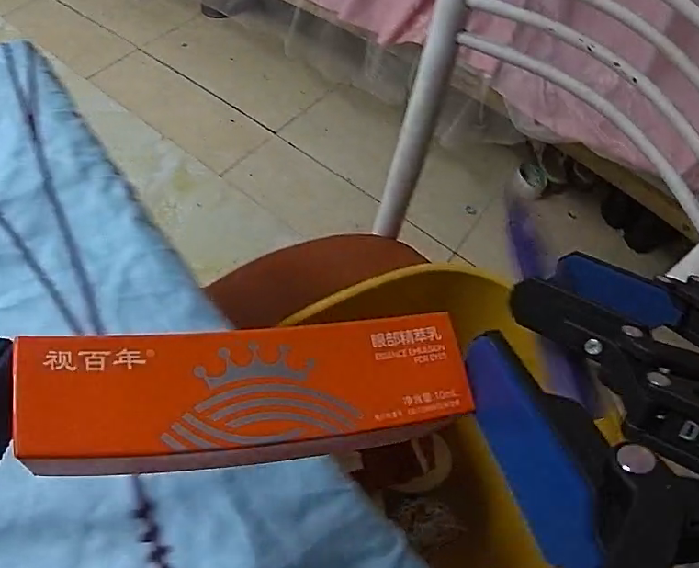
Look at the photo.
I need the actual distance from the spot at (219,172) to the spot at (629,202), not the on-screen one. Roughly is fine.
Answer: 0.99 m
Tell which is farther away: the orange box at (242,406) or the spot at (174,516).
Answer: the spot at (174,516)
Where along the depth axis is the spot at (213,99), counting from the camera? Roughly is fine.
Answer: 1.31 m
What's the z-distance of the spot at (321,58) from the camera? Roughly is fine.
Answer: 1.26 m
Which is closer: the spot at (492,95), the spot at (629,202)?
Answer: the spot at (492,95)
From where this photo was taken, how far away is the spot at (326,198)? Roughly is fine.
Answer: 1.21 m
From this vantage point, how far off is the spot at (219,172)? Roughly is fine.
Answer: 1.19 m
